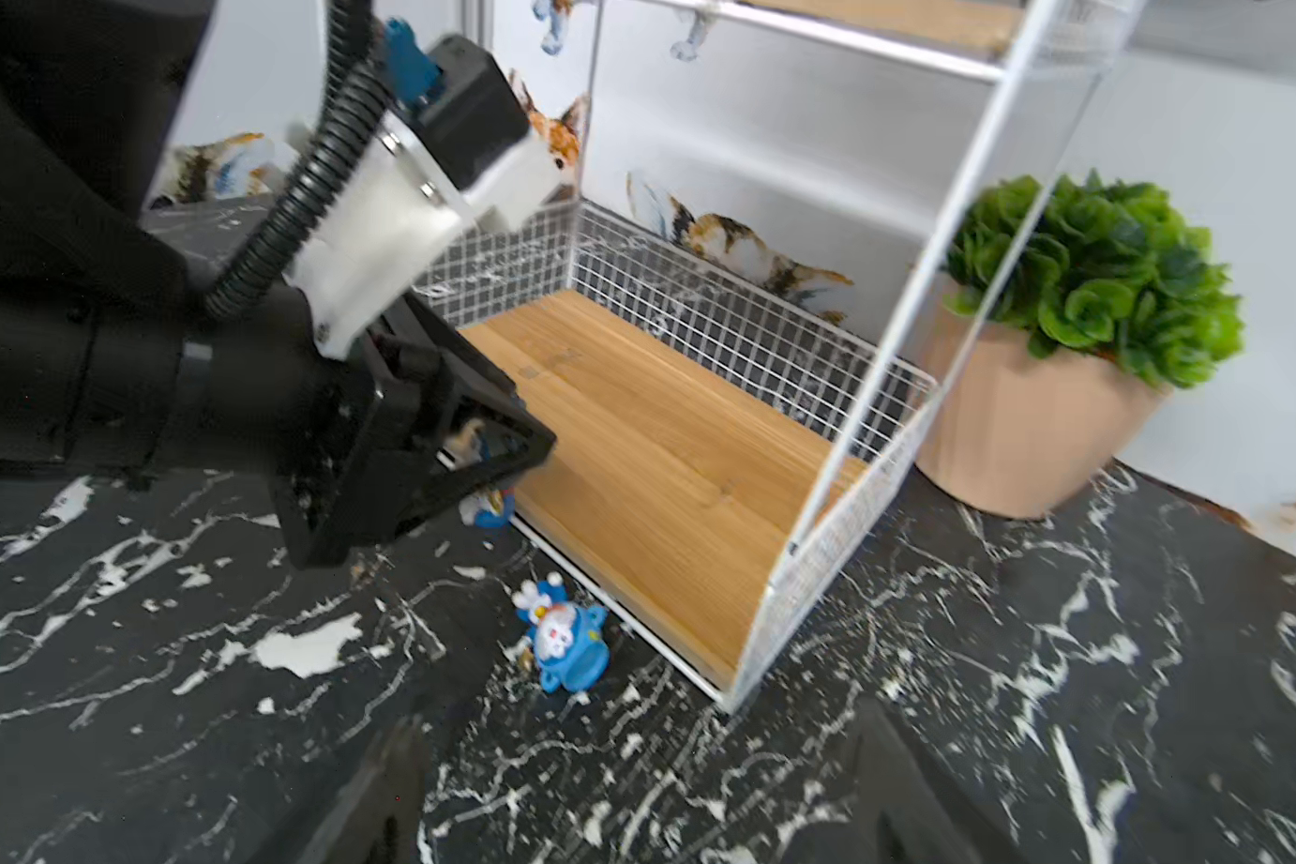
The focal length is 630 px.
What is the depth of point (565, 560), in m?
0.325
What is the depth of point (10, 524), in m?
0.295
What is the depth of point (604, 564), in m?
0.314
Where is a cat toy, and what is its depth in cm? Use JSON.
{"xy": [562, 623], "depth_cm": 26.8}
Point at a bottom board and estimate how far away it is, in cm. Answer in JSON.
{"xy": [668, 490], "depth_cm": 36.3}
